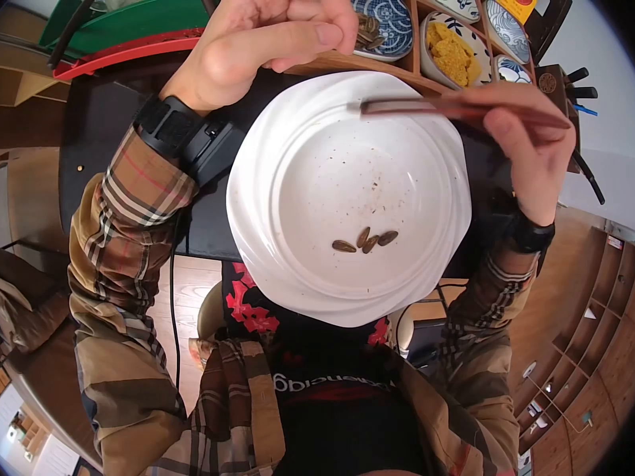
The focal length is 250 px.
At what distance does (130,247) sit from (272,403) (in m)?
0.194

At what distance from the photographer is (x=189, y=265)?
38.93 inches

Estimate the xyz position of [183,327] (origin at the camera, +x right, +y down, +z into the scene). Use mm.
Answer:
(-661, 451, 1022)

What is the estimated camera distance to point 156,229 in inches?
6.54

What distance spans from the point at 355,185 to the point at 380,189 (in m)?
0.026

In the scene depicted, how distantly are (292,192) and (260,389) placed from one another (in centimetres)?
20.4

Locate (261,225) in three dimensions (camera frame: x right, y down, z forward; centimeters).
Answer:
(-4.2, -1.0, 17.9)

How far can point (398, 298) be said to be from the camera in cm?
22.1

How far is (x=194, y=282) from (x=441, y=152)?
1090 millimetres

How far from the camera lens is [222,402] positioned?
0.647ft

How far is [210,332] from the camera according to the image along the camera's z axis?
0.480 meters

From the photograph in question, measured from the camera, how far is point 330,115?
0.162 metres

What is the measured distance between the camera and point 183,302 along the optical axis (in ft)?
3.218

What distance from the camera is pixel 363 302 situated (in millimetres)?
215

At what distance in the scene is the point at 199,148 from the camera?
0.156 metres

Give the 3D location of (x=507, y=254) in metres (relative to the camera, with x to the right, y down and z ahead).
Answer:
(0.203, 0.017, 0.200)
